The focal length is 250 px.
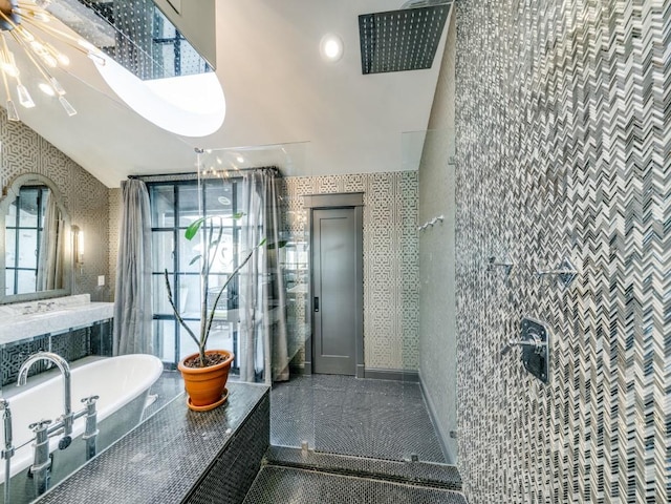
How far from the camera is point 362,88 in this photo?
209 centimetres

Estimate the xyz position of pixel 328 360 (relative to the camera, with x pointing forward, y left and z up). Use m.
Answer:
(3.07, 0.08, -1.34)

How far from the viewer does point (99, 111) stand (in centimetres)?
229

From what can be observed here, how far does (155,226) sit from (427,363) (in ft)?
9.90

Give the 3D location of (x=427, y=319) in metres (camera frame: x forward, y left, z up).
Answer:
(2.38, -0.87, -0.64)

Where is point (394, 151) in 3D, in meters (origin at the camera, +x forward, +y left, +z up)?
(2.70, -0.64, 1.08)

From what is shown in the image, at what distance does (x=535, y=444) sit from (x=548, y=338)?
0.35 m

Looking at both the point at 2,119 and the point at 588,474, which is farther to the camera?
the point at 2,119

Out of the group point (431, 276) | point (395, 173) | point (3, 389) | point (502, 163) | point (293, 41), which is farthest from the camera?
point (395, 173)

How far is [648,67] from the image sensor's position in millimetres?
439

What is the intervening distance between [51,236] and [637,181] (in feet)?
8.46

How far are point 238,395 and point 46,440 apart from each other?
86 cm

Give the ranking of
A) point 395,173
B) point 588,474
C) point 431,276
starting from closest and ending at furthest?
point 588,474 → point 431,276 → point 395,173

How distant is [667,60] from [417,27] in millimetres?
1682

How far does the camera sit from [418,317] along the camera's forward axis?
2.65 metres

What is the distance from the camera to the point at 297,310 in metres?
2.78

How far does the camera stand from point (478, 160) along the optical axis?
125 centimetres

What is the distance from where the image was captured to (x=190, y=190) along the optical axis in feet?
9.91

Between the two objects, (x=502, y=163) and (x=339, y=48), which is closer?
(x=502, y=163)

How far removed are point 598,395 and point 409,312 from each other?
2183mm

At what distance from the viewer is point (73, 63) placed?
206cm

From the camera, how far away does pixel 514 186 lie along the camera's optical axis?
91 centimetres

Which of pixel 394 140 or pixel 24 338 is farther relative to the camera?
pixel 394 140
